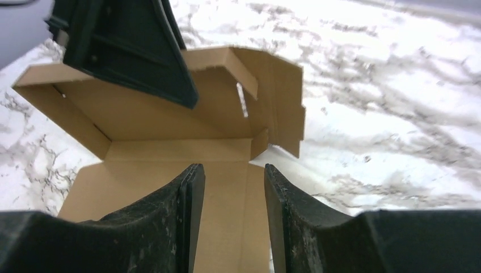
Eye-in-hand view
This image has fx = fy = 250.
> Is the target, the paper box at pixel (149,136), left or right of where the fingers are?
left
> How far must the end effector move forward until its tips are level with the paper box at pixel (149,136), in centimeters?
12.3
